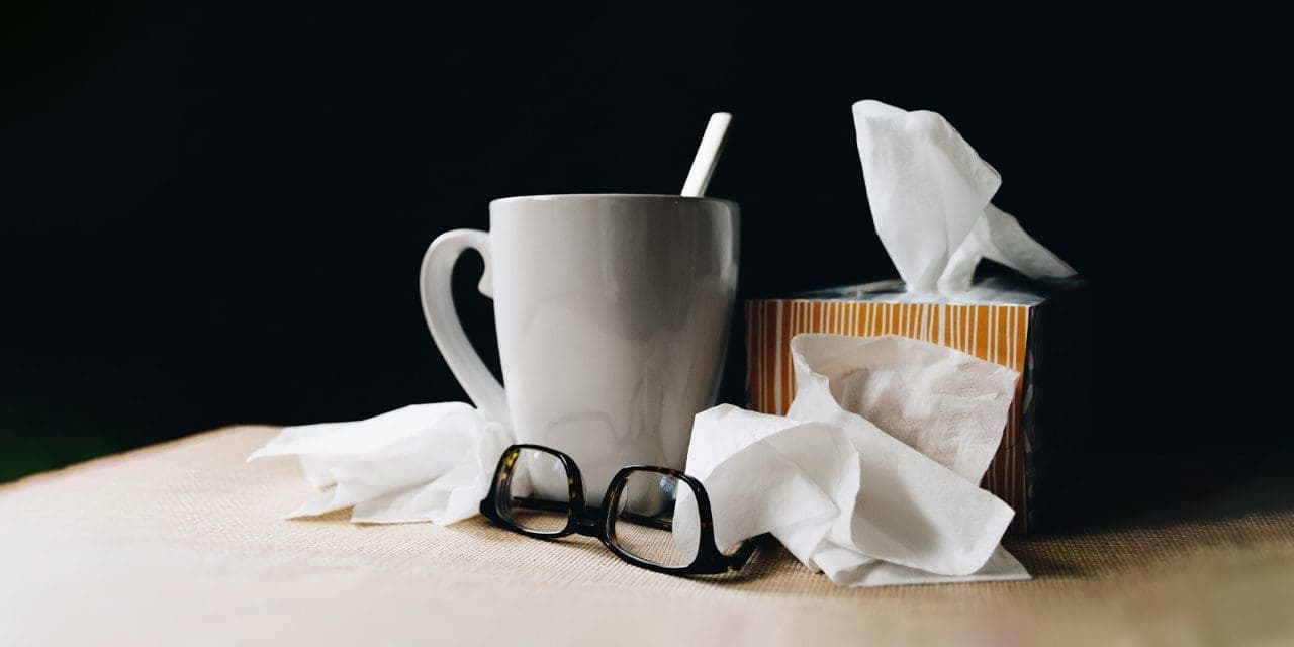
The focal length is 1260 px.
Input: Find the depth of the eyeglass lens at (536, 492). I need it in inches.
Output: 21.8 inches
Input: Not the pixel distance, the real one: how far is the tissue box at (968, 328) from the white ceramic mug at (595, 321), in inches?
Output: 5.7 inches
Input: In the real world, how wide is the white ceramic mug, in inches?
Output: 4.9 inches
